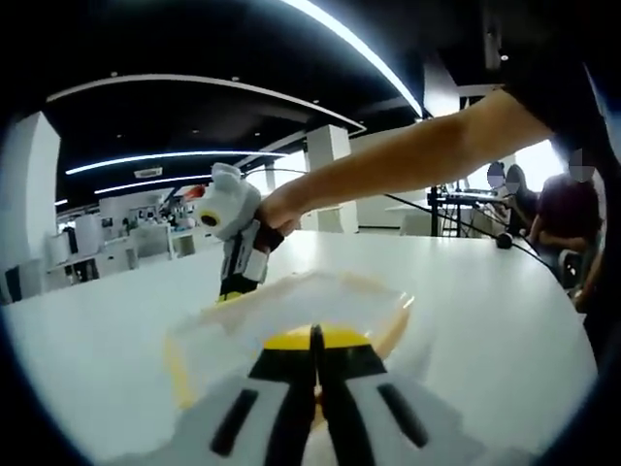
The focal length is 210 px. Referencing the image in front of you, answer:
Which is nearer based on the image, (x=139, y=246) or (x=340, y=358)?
(x=340, y=358)

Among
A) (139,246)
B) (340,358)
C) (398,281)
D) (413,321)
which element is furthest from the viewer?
(139,246)

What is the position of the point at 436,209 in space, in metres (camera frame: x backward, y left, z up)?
(-0.852, -0.583, 0.112)

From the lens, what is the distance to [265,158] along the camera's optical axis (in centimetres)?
589.9

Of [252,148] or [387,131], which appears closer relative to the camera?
[387,131]

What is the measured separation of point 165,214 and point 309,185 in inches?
250.08

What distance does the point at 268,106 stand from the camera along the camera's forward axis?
3.214m

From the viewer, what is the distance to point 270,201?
0.259m

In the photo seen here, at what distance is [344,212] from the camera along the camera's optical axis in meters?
4.635

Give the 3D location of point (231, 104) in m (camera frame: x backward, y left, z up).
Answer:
(-2.828, 1.437, 2.222)

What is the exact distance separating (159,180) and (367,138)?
20.422 ft

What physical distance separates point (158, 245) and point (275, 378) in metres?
2.166

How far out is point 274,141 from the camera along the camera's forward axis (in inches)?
202.24

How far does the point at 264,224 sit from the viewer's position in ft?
0.840

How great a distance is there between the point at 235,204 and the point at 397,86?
342.9 cm

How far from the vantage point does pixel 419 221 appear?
2.164m

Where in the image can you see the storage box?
(291, 320)

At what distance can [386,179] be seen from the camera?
0.221 meters
